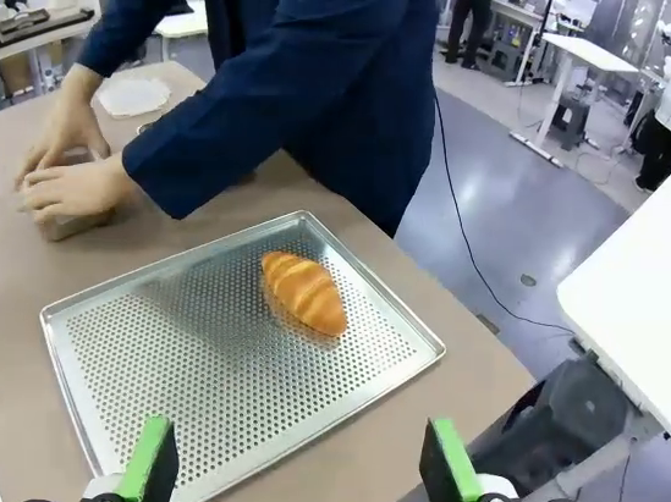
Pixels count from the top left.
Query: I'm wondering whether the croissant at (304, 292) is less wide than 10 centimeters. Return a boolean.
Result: True
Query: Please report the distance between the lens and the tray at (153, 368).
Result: Roughly 47.2 centimeters from the viewpoint.
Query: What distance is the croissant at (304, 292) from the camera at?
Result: It's roughly 50.6 centimeters from the lens.
